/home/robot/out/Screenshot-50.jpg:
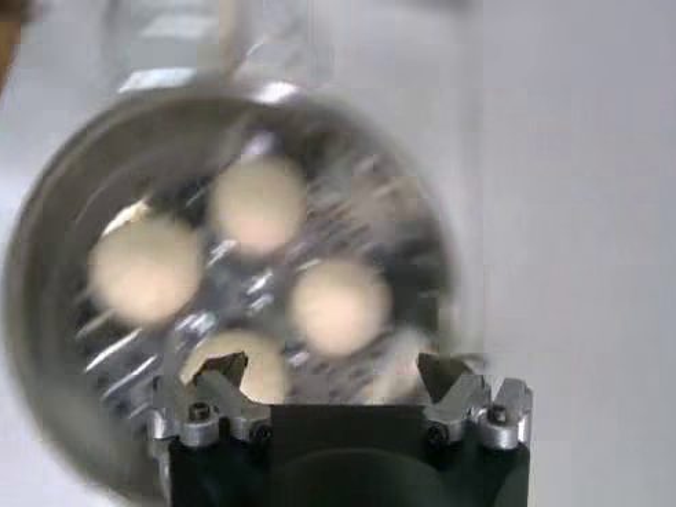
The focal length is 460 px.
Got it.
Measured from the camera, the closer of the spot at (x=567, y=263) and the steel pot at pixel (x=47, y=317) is the steel pot at pixel (x=47, y=317).
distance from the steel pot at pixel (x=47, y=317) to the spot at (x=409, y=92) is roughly 55.9 centimeters
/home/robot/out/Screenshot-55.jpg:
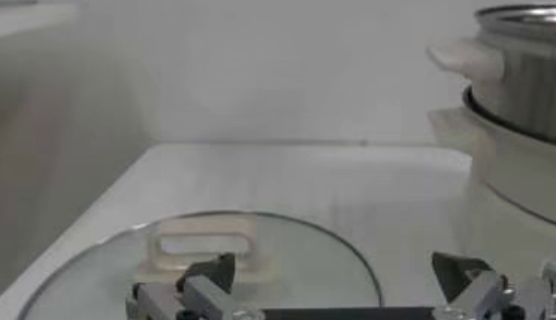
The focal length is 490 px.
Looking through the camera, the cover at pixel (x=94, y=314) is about 40.6 centimeters away.
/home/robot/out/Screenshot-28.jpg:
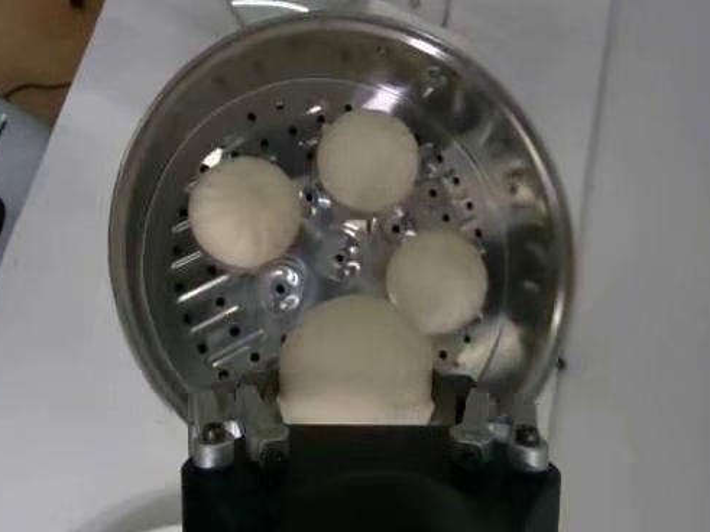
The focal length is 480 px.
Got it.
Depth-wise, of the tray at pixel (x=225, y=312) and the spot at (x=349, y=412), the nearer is the spot at (x=349, y=412).
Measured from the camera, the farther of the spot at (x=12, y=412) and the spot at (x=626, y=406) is the spot at (x=626, y=406).
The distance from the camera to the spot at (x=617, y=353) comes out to 58.4 centimeters.
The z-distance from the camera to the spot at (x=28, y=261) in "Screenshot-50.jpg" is 25.8 centimeters.
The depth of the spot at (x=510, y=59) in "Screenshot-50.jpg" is 75.2 centimeters.
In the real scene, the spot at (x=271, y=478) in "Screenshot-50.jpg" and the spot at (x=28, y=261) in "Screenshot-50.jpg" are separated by 21.9 centimeters, point to point.
